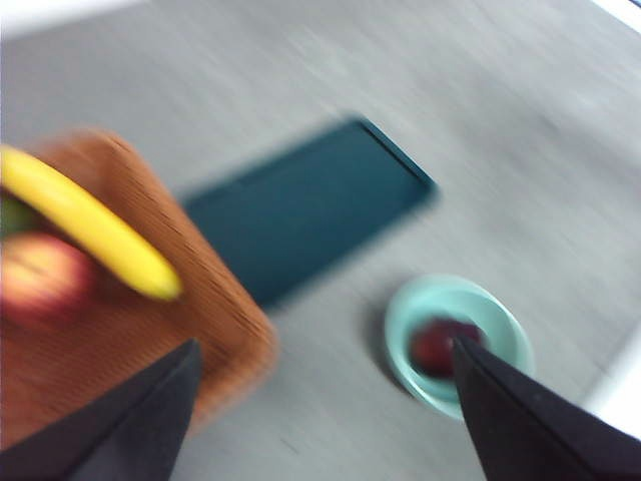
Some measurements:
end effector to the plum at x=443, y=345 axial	0.223 m.
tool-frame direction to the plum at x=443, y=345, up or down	Down.
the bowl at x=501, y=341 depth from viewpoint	0.414 m.
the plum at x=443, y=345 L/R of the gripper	Right.
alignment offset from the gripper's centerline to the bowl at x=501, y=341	0.156 m to the right, then 0.159 m down.
